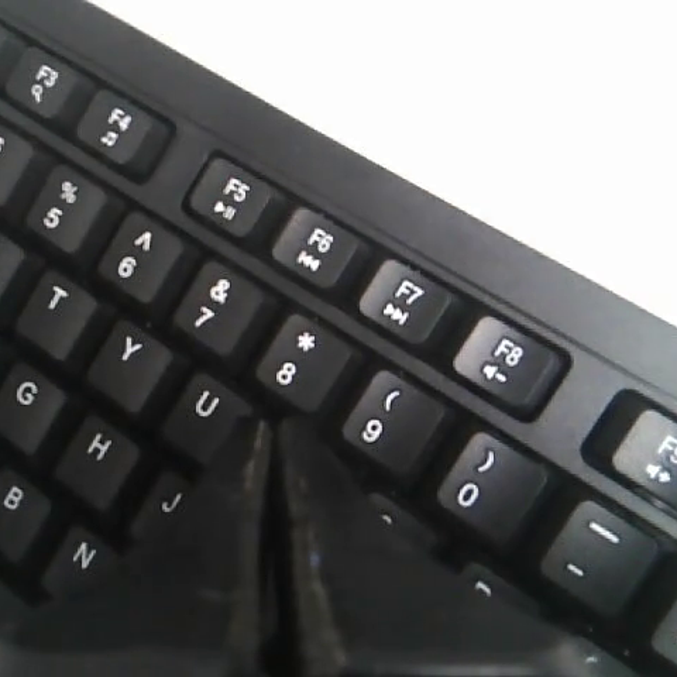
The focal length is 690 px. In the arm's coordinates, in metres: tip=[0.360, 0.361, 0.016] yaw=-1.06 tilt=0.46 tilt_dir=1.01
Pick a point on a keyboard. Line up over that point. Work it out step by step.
Keyboard: at (90, 260)
Spot straight below the gripper: (282, 494)
Gap right in the picture ~ -0.041 m
Gap up in the picture ~ 0.044 m
Picture right, in the arm's axes = (cos(yaw), sin(yaw)) = (cos(-1.06), sin(-1.06)) = (0.489, -0.872)
Picture up, in the arm's axes = (-sin(yaw), cos(yaw)) = (0.872, 0.489)
Move = gap right * picture right + gap up * picture up = -0.041 * (0.489, -0.872) + 0.044 * (0.872, 0.489) = (0.018, 0.057) m
New position = tip + move = (0.360, 0.361) + (0.018, 0.057) = (0.378, 0.418) m
Length of the move = sqrt(0.018**2 + 0.057**2) = 0.060 m
Lined up before moving (within 0.02 m)? 0.060 >= 0.02, so no
